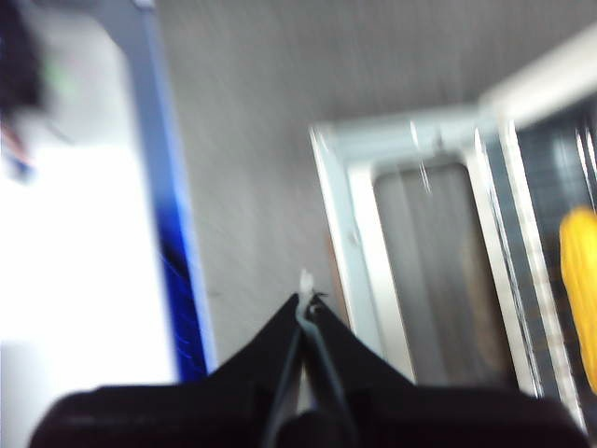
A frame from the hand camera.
the surface at (508, 29) minus the surface at (284, 345) depth (millimeters): 312
d(the surface at (508, 29), the surface at (423, 136)) (millimeters): 173
estimated depth of the surface at (517, 174) (millimeters): 351
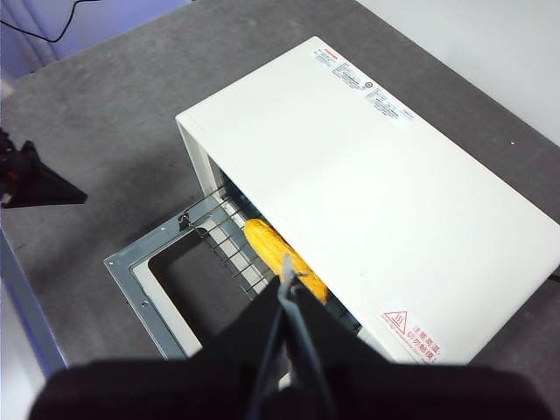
d(the surface at (318, 150), the surface at (470, 243)) (millimeters): 162
estimated depth of the surface at (424, 276) (millimeters): 327
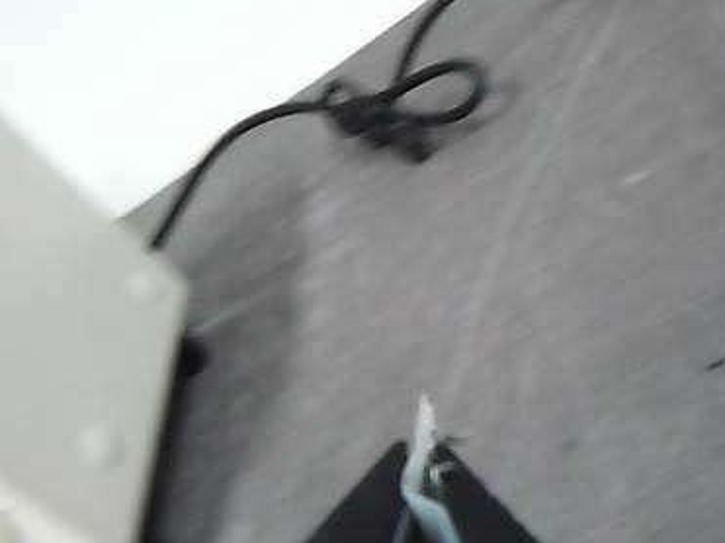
d(the surface at (206, 137), the surface at (223, 280)) (millimeters): 273
estimated depth of the surface at (206, 137) (millimeters): 803
